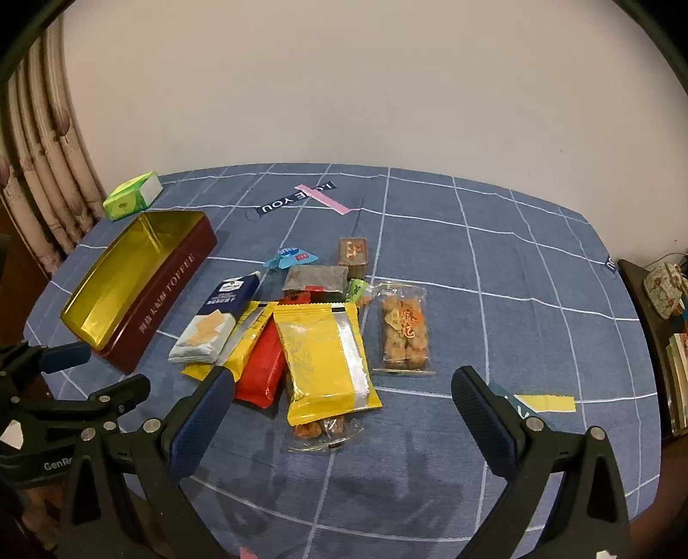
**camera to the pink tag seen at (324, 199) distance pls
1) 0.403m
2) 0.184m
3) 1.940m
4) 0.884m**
1)

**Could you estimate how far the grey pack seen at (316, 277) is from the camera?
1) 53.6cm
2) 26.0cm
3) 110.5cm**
2)

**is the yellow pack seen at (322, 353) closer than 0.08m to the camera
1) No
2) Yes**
1)

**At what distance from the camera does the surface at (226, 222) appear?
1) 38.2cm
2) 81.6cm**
1)

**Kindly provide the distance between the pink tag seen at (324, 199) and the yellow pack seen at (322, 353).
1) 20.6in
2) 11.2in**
2)

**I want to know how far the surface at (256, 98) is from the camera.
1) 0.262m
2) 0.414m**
2)

